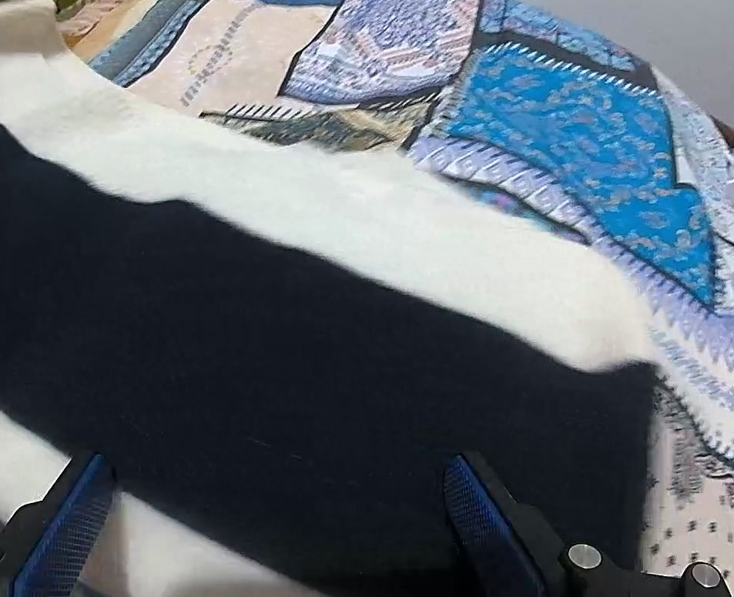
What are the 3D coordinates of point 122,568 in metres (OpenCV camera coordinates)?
(-0.059, 0.068, 0.094)

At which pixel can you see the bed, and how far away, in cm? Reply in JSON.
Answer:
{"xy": [583, 126], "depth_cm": 40.6}

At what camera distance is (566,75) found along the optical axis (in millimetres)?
439

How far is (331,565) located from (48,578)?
64 millimetres

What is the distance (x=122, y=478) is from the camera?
101 mm

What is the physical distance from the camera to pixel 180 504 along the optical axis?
0.332ft

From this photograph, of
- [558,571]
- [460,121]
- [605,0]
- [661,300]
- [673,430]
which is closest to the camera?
[558,571]

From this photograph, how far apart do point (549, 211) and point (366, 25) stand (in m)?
0.338

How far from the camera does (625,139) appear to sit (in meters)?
0.397

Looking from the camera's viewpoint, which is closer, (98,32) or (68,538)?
(68,538)

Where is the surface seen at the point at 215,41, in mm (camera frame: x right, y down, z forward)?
(-162, -305, 480)

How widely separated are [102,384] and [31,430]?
26mm

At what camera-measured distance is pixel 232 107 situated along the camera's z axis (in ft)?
1.449

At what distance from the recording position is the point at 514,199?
267 millimetres

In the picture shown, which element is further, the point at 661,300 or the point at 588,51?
the point at 588,51

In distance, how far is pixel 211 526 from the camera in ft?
0.328

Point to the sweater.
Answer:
[258, 364]

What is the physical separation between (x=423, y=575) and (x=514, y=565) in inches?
1.32

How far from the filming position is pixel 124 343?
12.1cm
